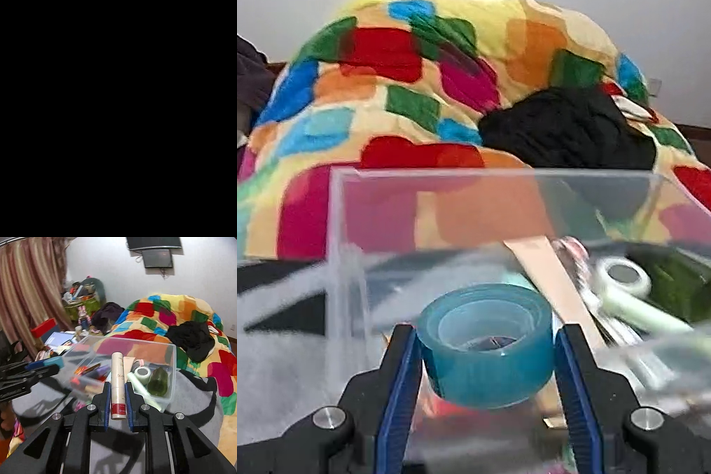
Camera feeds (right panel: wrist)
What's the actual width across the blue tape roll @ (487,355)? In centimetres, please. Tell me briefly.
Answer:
Maybe 3.6 cm.
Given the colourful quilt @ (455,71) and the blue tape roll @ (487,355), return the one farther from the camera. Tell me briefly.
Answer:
The colourful quilt lies farther out.
